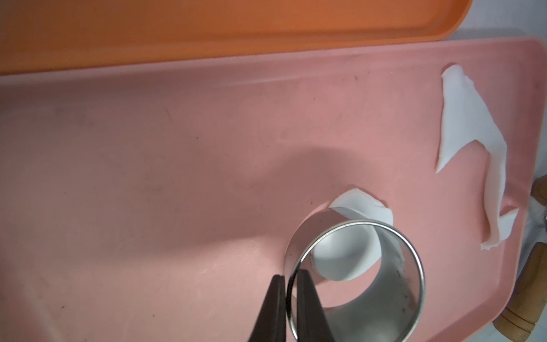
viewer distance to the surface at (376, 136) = 128 millimetres
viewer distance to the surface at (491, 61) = 148 millimetres
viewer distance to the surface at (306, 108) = 110 millimetres
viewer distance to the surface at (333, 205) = 129 millimetres
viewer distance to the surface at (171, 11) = 83 millimetres
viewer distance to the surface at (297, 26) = 99 millimetres
